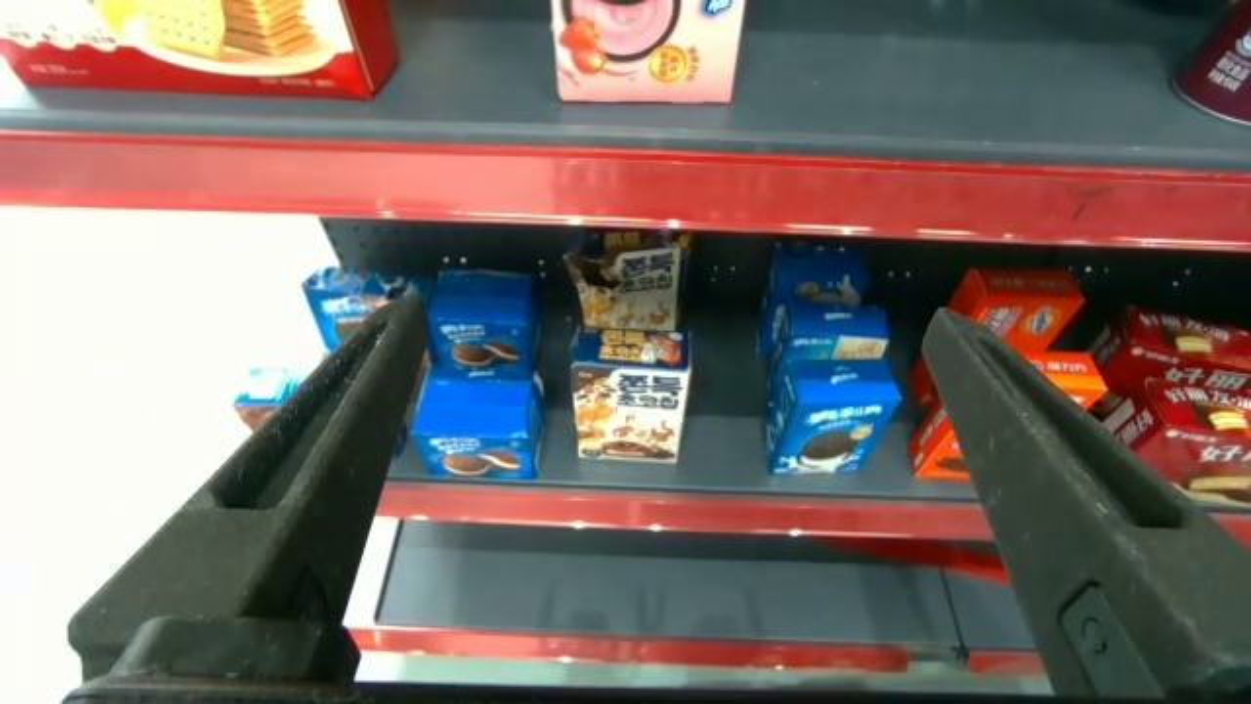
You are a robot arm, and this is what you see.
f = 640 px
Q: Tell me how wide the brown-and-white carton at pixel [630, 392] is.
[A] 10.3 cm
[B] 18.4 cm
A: [A]
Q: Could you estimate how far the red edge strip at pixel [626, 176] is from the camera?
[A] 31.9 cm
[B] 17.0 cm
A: [A]
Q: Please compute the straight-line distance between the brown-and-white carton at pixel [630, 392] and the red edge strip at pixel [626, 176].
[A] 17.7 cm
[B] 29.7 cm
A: [B]
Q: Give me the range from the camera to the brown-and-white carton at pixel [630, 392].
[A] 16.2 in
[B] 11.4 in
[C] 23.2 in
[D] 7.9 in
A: [C]
